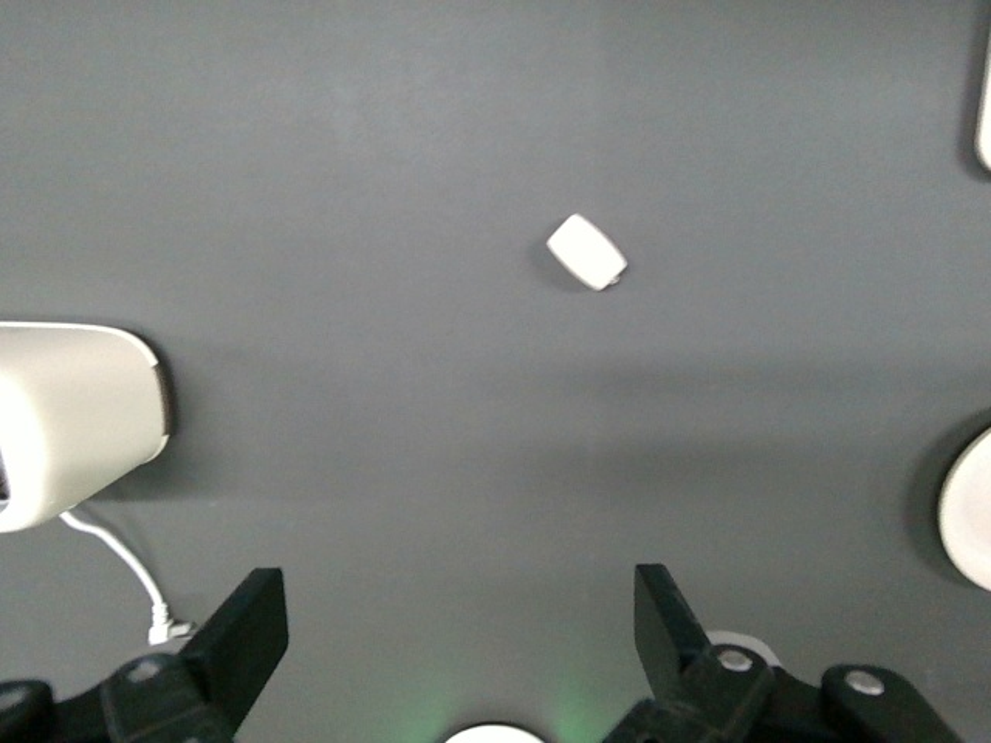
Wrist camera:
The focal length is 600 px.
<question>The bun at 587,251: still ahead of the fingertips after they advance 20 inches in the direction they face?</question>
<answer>no</answer>
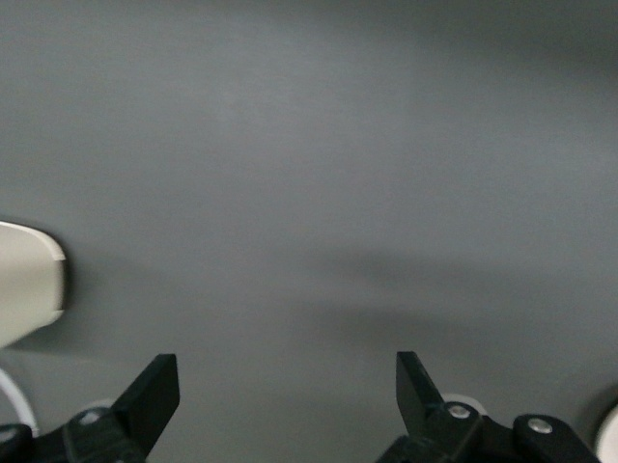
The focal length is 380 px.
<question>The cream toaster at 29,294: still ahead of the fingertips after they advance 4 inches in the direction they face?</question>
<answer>yes</answer>
